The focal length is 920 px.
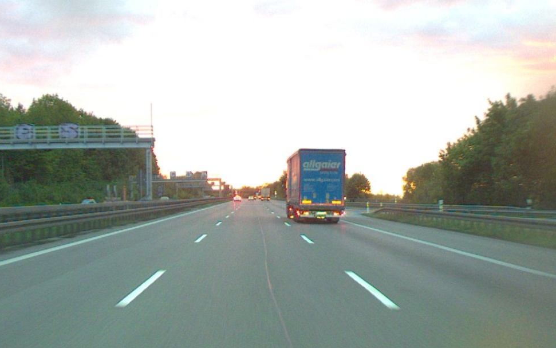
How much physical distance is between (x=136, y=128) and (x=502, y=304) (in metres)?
66.0

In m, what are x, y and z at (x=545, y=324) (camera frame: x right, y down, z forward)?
(3.26, 1.75, 11.25)

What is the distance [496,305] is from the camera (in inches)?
526

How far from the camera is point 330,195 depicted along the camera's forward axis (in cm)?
5082

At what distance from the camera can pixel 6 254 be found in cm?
2438

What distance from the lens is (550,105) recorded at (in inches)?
2846

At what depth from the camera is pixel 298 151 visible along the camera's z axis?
50.9 m

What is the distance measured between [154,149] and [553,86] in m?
32.5

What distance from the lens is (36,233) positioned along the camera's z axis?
31.2 meters

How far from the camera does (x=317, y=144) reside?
5087 cm

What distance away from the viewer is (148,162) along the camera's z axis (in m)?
76.7

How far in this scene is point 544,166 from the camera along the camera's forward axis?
73.8 metres

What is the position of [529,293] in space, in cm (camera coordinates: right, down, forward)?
(402, 182, 1473)

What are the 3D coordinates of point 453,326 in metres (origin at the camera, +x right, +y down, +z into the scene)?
(2.11, 1.75, 11.11)
